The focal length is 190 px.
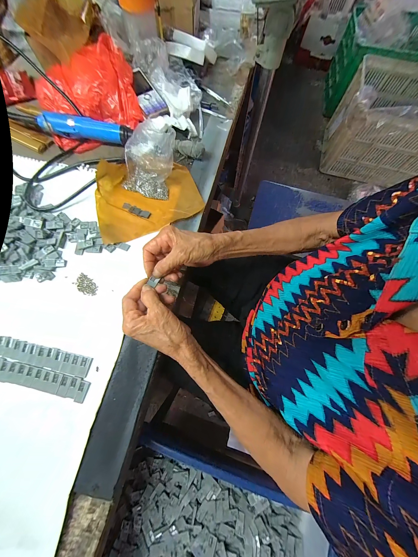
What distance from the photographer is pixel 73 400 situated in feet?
0.88

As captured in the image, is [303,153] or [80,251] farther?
[303,153]

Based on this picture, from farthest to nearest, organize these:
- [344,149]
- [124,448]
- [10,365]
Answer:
1. [344,149]
2. [10,365]
3. [124,448]

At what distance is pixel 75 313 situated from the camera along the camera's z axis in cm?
31.2

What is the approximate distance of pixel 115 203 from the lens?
0.38 metres

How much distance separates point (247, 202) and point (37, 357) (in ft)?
4.08

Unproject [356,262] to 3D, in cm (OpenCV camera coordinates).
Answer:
(17.5, -1.9, 22.9)

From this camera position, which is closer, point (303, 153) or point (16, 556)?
point (16, 556)

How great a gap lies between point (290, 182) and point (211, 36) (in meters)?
0.90

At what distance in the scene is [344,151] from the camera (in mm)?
1140

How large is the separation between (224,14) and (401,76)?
119.0cm

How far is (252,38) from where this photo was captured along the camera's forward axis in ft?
1.90

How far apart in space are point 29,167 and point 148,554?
0.76 m

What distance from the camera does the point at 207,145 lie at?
429mm

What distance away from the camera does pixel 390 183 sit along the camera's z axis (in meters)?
1.21

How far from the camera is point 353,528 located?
0.15 m

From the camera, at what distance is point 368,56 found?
1.09 m

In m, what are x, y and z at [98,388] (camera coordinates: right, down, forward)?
(-0.155, 0.153, 0.270)

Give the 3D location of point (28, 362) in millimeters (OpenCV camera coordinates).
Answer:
(-266, 123, 285)

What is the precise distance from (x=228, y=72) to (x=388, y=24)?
65.44 inches

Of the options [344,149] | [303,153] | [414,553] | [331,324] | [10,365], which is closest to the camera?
[414,553]

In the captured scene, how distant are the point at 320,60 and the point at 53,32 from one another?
2.09 metres

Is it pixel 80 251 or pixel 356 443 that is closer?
pixel 356 443
